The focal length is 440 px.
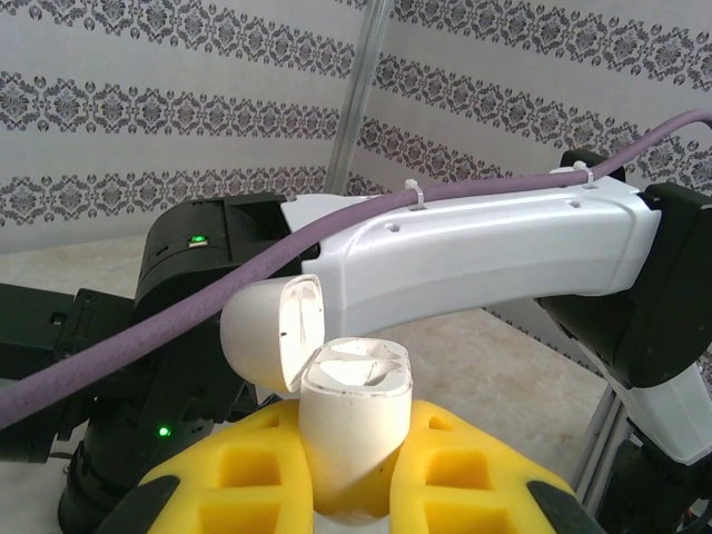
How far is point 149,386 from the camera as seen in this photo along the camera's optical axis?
6.62 inches

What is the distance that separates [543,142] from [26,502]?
0.84m

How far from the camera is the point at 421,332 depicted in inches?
27.56

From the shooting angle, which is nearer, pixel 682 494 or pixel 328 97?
pixel 682 494

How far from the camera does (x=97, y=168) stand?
658mm

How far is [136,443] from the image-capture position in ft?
0.62

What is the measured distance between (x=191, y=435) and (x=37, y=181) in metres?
0.58

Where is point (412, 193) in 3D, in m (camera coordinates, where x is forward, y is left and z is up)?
(0.199, -0.029, 0.035)

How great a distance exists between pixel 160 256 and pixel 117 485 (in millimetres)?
118

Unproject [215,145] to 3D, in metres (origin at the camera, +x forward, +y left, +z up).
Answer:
(0.796, 0.243, 0.229)

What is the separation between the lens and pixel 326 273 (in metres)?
0.17

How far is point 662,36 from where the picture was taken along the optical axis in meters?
0.64

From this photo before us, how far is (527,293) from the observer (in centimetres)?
21.8

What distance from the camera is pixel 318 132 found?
3.198 ft

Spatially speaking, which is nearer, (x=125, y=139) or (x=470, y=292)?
(x=470, y=292)

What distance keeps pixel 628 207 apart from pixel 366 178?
33.39 inches

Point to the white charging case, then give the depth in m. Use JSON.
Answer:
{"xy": [347, 445], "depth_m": 0.071}

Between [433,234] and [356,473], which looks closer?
[356,473]

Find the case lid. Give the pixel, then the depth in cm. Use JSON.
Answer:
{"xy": [270, 334], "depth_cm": 7.8}
